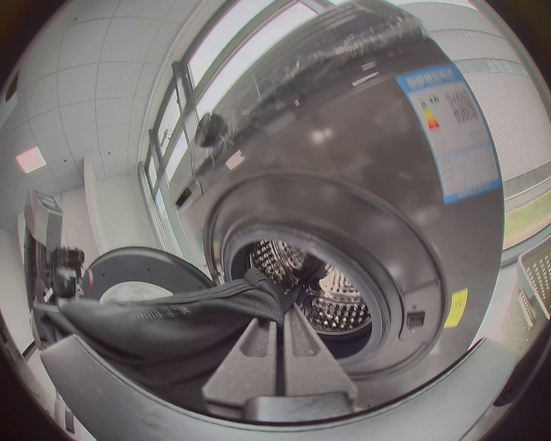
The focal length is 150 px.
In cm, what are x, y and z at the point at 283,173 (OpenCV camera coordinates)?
(0.9, -5.2, 16.0)

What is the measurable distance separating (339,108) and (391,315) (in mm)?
233

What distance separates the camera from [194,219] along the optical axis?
330 millimetres

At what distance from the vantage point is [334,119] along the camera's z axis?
0.366 ft

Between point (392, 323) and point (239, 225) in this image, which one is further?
point (239, 225)

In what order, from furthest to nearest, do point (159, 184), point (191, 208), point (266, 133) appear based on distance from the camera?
1. point (159, 184)
2. point (191, 208)
3. point (266, 133)

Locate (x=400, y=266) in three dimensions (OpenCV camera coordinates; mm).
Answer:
(126, 47, 119)

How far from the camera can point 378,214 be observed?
0.118 m

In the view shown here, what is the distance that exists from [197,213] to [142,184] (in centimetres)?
406.6

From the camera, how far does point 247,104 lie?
0.496ft

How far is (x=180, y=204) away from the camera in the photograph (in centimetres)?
35.8

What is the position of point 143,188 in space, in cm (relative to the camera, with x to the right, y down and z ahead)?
(-316.6, -75.4, 281.2)

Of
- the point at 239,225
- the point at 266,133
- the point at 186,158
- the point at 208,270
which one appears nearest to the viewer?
the point at 266,133

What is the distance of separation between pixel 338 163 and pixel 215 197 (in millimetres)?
203

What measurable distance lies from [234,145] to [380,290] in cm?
25.4

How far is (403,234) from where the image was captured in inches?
4.28

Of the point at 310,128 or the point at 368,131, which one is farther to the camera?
the point at 310,128

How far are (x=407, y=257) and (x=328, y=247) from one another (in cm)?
8.4

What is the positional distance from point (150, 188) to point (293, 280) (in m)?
4.069

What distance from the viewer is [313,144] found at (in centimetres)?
13.0

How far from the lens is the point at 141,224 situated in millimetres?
2823

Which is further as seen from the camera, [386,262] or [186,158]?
[186,158]

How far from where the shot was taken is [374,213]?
0.121m
